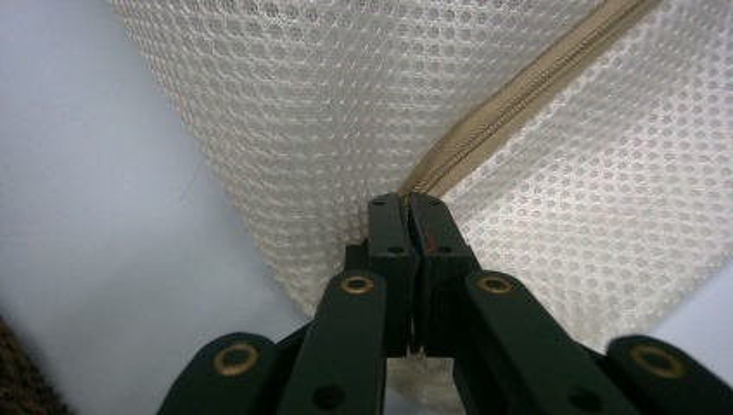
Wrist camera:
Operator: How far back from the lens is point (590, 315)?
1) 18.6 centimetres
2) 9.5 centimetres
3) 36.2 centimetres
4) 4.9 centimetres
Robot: 2
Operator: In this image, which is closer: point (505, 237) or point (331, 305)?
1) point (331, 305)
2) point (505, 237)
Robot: 1
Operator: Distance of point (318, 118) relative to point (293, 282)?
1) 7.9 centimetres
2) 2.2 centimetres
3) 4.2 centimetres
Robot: 3
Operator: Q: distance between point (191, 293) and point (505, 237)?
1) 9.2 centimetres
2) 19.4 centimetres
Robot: 1
